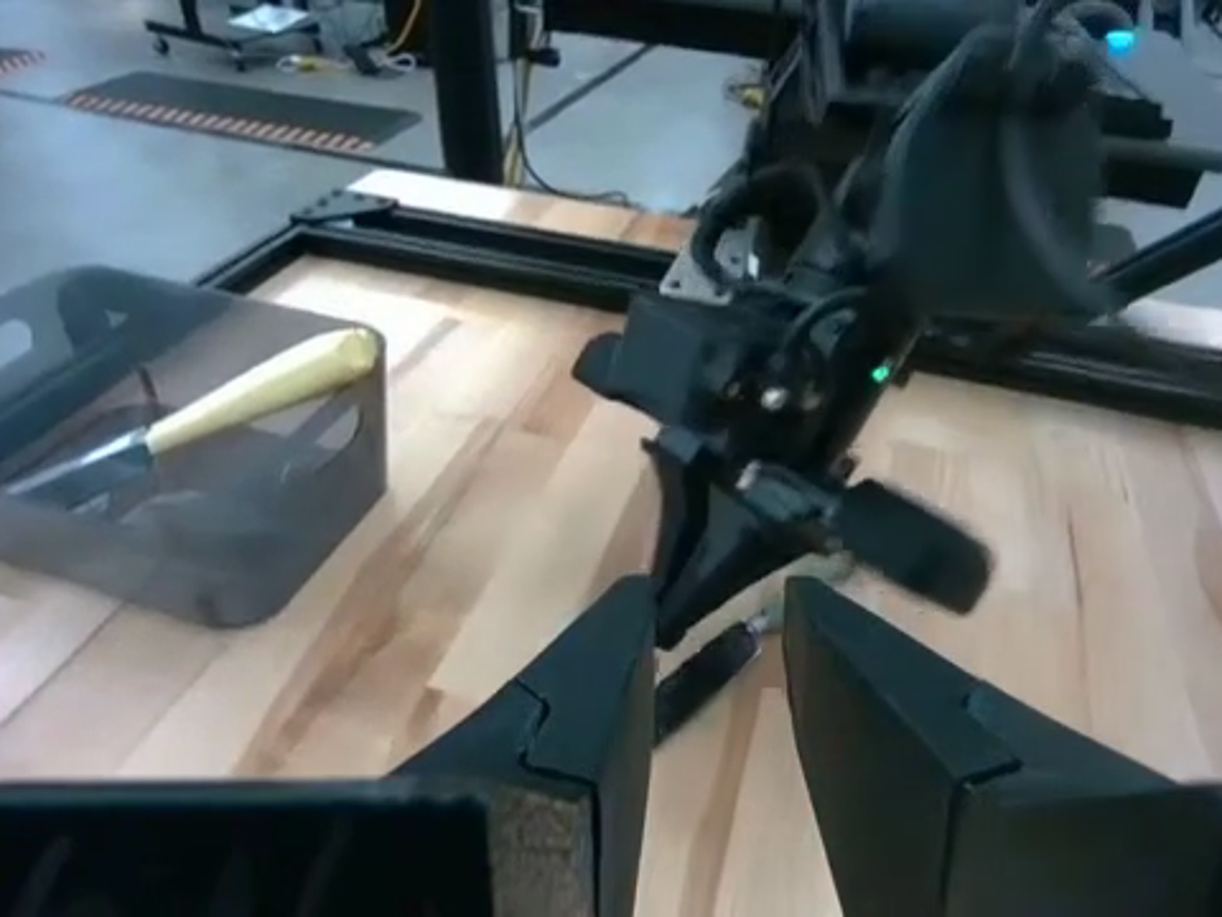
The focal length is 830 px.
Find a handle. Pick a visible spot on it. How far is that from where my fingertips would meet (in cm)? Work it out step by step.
Where the fingertips would meet: at (722, 610), depth ≈ 11.0 cm
Handle: at (329, 357), depth ≈ 35.6 cm
Forward = object depth - fingertip depth = 35.6 - 11.0 = 24.6 cm
Right of the fingertips ≈ -14.7 cm
Down from the fingertips ≈ -6.6 cm
Distance = √(forward² + right² + down²) = √(24.6² + (-14.7)² + (-6.6)²) = 29.4 cm
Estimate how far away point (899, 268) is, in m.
0.233
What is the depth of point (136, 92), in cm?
355.2
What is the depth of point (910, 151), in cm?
22.2
